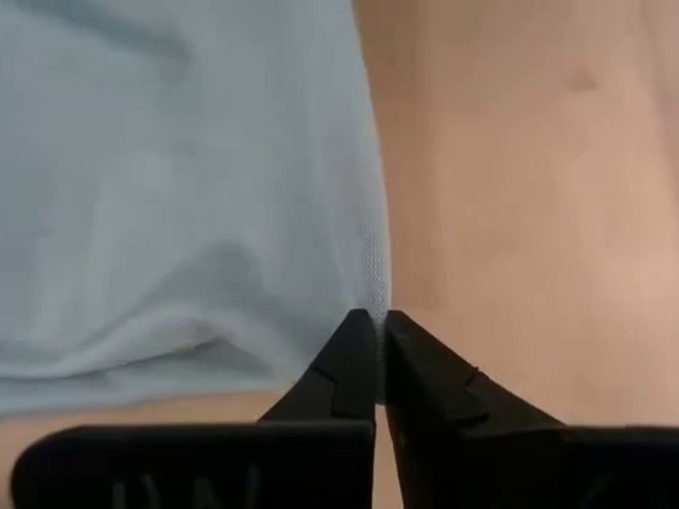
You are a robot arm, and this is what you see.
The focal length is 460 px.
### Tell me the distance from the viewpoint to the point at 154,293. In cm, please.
13.7 cm

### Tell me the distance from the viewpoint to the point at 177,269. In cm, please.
13.9 cm

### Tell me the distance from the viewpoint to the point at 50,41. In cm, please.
14.8 cm

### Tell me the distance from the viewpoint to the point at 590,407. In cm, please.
15.3 cm

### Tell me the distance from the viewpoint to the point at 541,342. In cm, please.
15.5 cm

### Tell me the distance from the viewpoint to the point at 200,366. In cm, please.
13.6 cm

